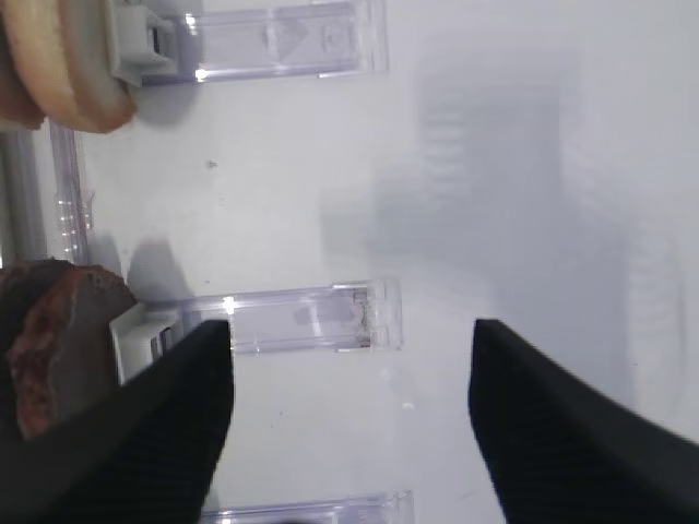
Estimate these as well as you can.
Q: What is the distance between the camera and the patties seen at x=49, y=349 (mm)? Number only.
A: 209
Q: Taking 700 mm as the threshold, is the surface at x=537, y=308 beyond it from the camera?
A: No
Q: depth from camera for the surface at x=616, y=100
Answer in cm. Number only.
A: 27.6
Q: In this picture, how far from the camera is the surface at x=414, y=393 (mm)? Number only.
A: 302
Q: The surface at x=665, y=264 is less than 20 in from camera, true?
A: Yes
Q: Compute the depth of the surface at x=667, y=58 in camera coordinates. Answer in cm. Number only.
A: 27.2
